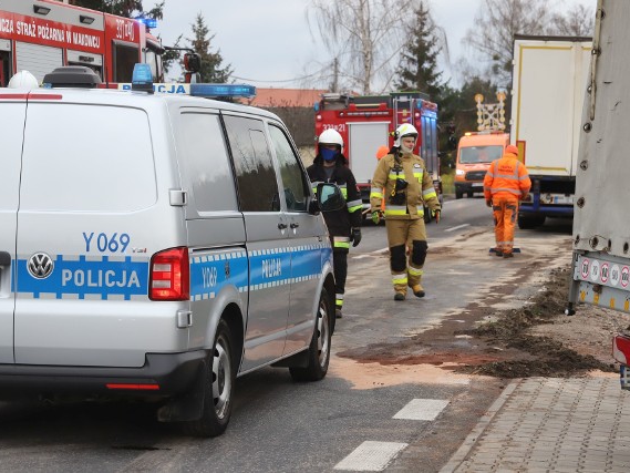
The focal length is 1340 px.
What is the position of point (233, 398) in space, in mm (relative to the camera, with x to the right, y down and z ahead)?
(-457, 902, 7509)

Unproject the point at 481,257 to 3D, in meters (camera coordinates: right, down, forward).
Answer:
(2.63, 0.33, 21.25)

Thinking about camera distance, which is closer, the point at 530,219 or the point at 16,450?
the point at 16,450

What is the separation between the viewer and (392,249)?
14.9 meters

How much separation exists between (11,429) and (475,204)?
37002mm

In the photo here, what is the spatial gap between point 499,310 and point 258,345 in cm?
625

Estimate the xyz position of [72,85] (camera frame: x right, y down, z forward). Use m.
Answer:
(-1.33, -0.82, 7.38)

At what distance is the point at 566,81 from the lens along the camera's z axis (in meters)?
25.8

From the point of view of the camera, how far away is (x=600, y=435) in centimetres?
749

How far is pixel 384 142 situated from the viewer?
3155cm

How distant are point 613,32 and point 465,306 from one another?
797 cm

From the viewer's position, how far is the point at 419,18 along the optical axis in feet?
227

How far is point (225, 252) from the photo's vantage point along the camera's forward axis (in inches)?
286

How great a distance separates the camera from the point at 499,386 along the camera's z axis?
9.31 metres

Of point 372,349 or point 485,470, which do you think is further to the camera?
point 372,349

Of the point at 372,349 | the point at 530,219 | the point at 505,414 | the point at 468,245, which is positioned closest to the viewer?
the point at 505,414

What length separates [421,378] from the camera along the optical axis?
9.61 m

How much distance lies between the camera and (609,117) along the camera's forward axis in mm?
6527

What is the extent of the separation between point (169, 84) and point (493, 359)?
142 inches

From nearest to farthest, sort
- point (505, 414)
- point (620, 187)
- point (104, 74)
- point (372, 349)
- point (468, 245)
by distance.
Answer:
point (620, 187) < point (505, 414) < point (372, 349) < point (104, 74) < point (468, 245)

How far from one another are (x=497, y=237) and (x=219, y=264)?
1435cm

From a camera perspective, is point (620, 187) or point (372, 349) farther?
point (372, 349)

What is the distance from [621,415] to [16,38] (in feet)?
28.0
